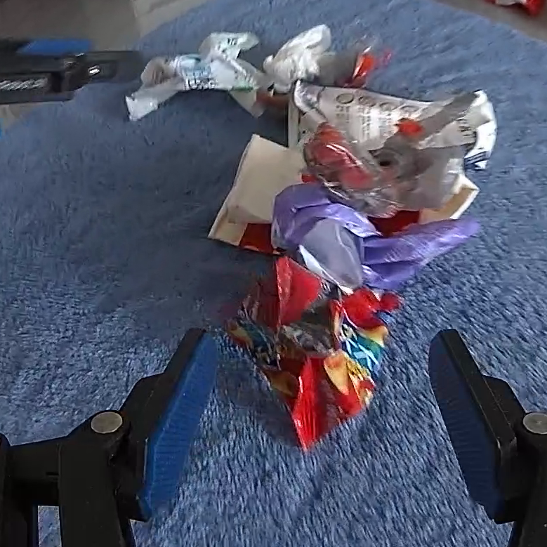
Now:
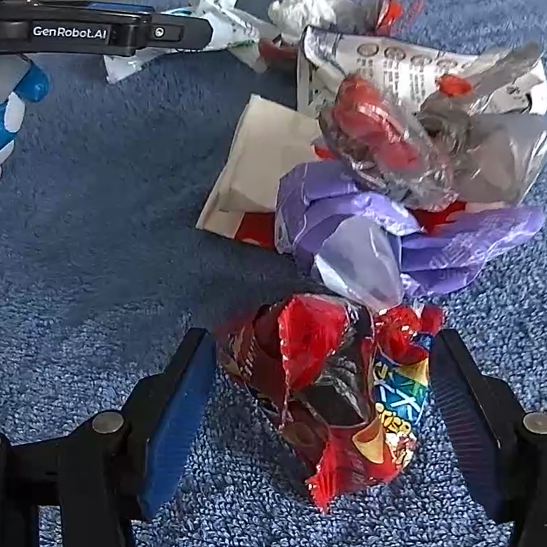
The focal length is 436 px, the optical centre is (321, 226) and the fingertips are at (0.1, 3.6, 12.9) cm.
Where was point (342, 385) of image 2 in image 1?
[318, 343]
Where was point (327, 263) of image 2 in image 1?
[308, 251]
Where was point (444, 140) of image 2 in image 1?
[394, 167]
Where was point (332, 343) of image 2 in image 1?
[310, 309]
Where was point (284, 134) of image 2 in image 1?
[278, 165]
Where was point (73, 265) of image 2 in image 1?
[105, 266]
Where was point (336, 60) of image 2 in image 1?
[319, 107]
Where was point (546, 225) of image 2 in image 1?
[486, 235]
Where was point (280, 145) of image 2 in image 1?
[275, 173]
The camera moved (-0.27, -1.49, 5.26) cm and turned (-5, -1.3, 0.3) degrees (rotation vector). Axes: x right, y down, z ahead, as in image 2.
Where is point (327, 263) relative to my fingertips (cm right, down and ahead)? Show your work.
Match in image 1: (308, 251)
Lens distortion: small
With the camera's turn undone = (308, 251) rotated by (5, 1.3, -0.3) degrees = (318, 213)
Disparity in y = 213 - 263 = -50 px
Pixels from centre = 213 - 226 = -13 px
Depth = (focal length * move down - pixels from centre * move ahead) / disparity = (436 * (-1.49) - (-13) * 5.26) / (-50) = (-649.64 - (-68.38)) / (-50) = -581.26 / (-50) = 11.6 cm
Right of the camera = (x - centre x) * depth / focal length = (327 - 321) * 11.6 / 436 = 0.2 cm
Down from the camera = (y - centre y) * depth / focal length = (263 - 226) * 11.6 / 436 = 1.0 cm
Offset = (right, down, depth) - fingertips = (0.2, 1.0, 11.6) - (0.1, 3.6, 12.9) = (0.1, -2.6, -1.3) cm
Would closing now pinch that exact spot? no
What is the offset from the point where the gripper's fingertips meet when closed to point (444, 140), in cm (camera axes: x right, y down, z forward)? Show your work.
Match in image 1: (394, 167)
Lens distortion: too large to triangulate
Depth: about 14.0 cm
Right of the camera: about 4.1 cm
Down from the camera: about -2.9 cm
Offset = (right, down, depth) - fingertips = (4.1, -2.9, 14.0) - (0.1, 3.6, 12.9) = (4.0, -6.5, 1.1) cm
Would closing now pinch that exact spot? no
